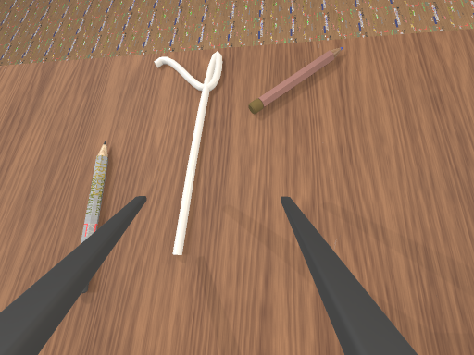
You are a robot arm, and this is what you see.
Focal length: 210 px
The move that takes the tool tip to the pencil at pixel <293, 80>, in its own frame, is 0.065 meters right, 0.070 meters up and 0.083 meters forward.
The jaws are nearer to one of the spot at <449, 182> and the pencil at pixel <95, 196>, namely the pencil at pixel <95, 196>.
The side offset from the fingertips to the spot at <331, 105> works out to 0.098 meters right.
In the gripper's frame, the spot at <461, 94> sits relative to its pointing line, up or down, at 0.059 meters up.
